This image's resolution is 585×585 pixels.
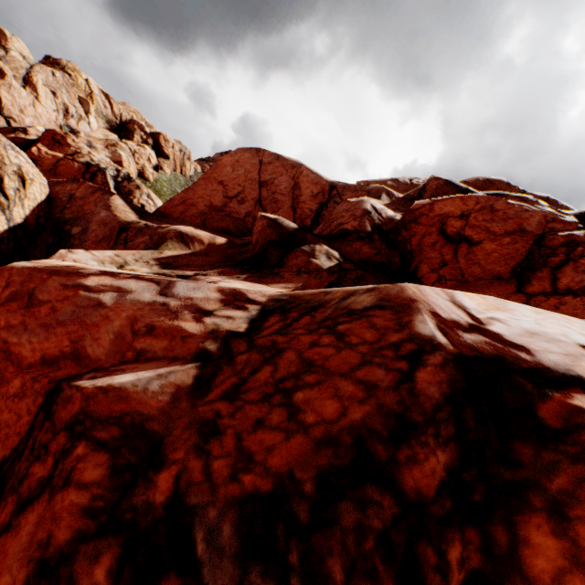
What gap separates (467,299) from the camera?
17.6 feet

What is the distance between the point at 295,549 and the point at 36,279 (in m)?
6.10

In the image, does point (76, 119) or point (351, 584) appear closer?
point (351, 584)

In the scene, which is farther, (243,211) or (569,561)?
(243,211)

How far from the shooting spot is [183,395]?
13.7 feet

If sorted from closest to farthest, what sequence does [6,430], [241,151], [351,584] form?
1. [351,584]
2. [6,430]
3. [241,151]

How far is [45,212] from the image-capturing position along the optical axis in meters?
20.4

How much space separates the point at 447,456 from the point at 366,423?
38.9 inches

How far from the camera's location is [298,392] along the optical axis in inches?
145

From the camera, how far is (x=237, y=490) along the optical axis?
9.87ft

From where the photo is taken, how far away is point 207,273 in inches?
495

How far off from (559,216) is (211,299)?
50.1 feet

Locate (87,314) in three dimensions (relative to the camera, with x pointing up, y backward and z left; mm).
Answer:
(-394, -5148, 3612)

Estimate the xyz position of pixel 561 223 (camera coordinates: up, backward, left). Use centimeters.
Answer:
(289, -1224, -1127)

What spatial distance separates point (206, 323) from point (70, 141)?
31.0 metres

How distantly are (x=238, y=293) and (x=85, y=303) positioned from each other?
107 inches

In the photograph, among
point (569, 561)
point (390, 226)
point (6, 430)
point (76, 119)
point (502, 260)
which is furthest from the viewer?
point (76, 119)

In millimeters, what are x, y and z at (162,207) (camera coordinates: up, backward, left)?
(7789, -26656, 11870)

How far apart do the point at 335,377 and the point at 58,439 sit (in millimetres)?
3723

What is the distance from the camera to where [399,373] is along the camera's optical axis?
11.4ft

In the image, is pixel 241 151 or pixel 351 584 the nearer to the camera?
pixel 351 584

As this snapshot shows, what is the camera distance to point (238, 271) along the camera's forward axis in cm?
1313

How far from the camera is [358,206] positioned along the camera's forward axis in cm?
1786
